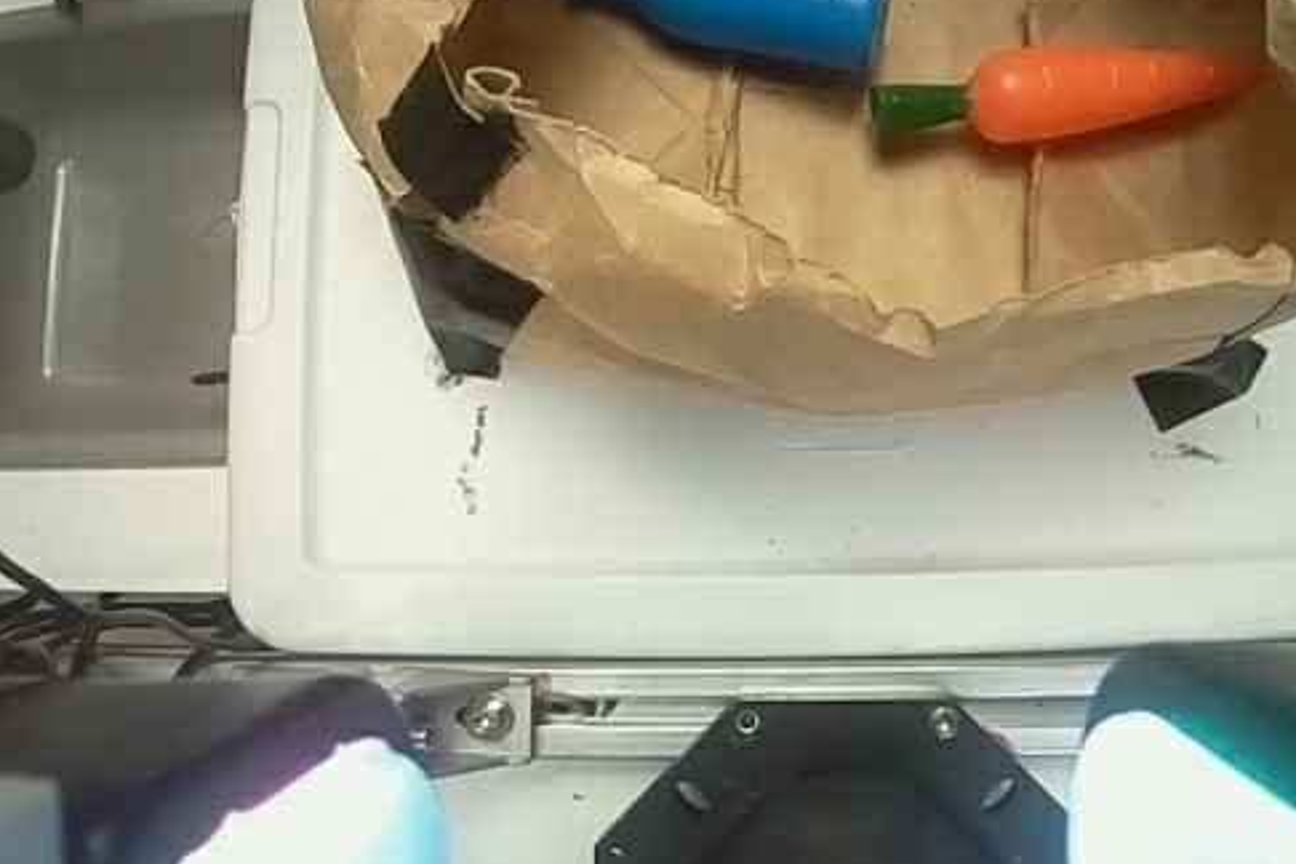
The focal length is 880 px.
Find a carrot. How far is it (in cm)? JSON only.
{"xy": [1100, 97], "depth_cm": 27.1}
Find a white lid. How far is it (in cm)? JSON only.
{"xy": [820, 529], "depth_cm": 28.7}
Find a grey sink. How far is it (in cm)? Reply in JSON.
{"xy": [73, 249], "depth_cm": 37.0}
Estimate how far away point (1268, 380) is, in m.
0.29
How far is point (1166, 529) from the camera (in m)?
0.28
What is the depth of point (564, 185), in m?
0.17
